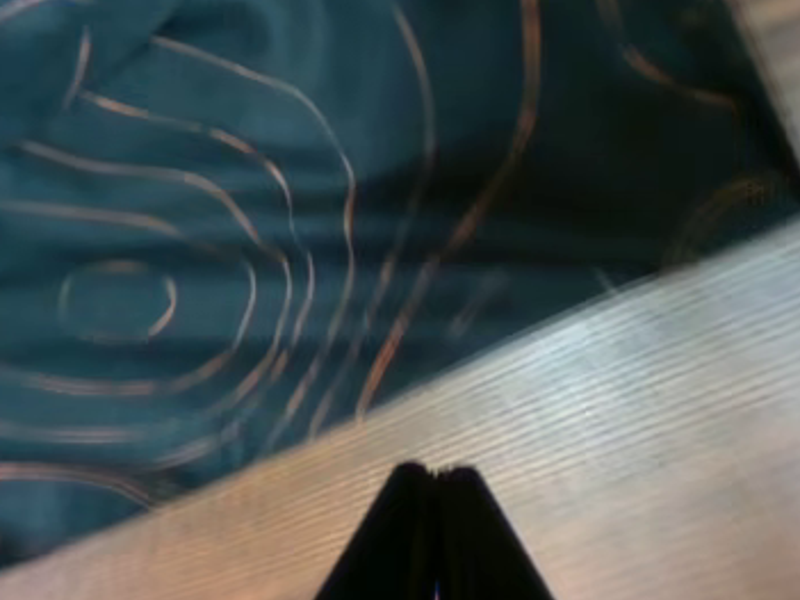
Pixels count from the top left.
Q: Gripper needs to face the cloth at (219, 108). What's the shift across and up/down (cm)?
A: left: 4.5, up: 3.1
Q: In the direction the gripper is pointing, how far off is the cloth at (219, 108) (cm)? Number only.
A: 7.8
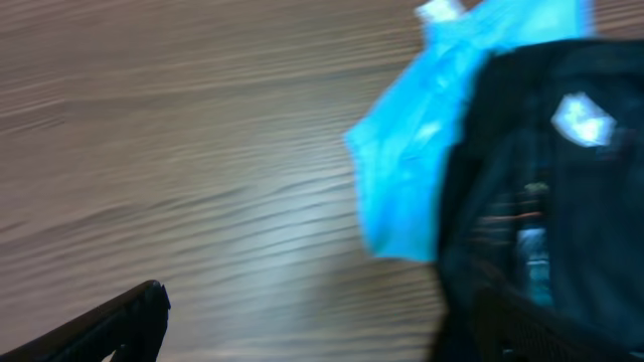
Q: In the direction the gripper is pointing, how far off is the light blue garment at (400, 140) (cm)? Number only.
A: 17.8
